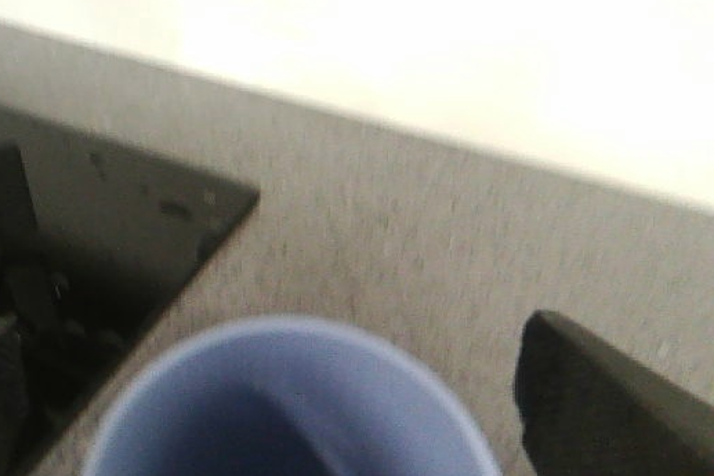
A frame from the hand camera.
Along the gripper's axis, how far is the light blue cup located at (276, 421) ahead of the jaws? Tell me briefly.

Approximately 0.044 m.

camera view, up or down, to get the fingers pointed at the light blue cup located at (276, 421)
Tell me briefly.

I'd say down.

